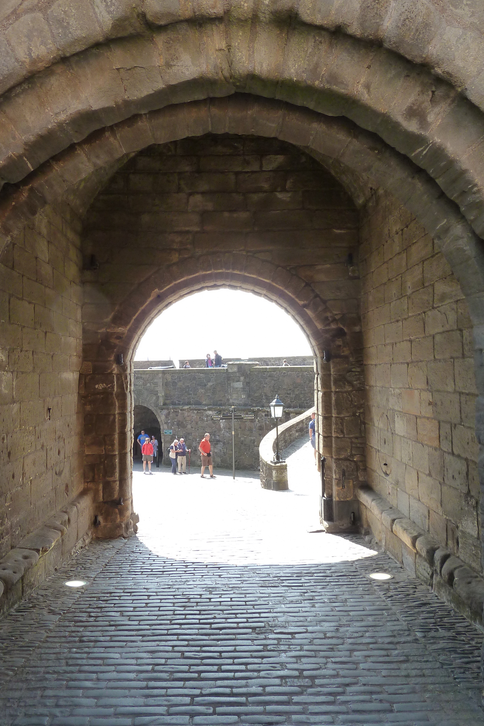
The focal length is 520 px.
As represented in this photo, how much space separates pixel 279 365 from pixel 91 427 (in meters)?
15.8

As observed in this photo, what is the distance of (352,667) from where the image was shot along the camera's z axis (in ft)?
9.31

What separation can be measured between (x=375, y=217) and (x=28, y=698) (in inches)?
195

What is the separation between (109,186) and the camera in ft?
19.9

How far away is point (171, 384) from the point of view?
63.2 ft

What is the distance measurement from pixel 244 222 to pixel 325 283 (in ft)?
3.90

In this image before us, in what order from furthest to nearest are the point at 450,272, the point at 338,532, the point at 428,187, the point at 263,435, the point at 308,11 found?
the point at 263,435, the point at 338,532, the point at 450,272, the point at 428,187, the point at 308,11

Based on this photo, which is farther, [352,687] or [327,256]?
[327,256]

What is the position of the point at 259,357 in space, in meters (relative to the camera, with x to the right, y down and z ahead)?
(0.79, -0.23, 23.31)

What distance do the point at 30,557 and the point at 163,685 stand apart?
5.54 ft

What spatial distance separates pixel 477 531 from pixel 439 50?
275 centimetres

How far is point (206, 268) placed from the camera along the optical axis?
239 inches

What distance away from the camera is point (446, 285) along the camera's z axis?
369 cm

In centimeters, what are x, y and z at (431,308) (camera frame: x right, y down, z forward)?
(145, -41, 399)

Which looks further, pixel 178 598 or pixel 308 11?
pixel 178 598

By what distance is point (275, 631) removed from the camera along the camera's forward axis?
3312mm

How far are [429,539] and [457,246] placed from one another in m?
2.53

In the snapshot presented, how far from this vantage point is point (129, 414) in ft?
21.0

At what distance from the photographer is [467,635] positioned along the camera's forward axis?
3103mm

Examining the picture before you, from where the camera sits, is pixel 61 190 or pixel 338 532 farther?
pixel 338 532

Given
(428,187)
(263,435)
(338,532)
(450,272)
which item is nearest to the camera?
(428,187)

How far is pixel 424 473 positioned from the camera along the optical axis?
4247mm

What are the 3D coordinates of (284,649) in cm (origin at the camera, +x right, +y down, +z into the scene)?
(25, 169, 306)
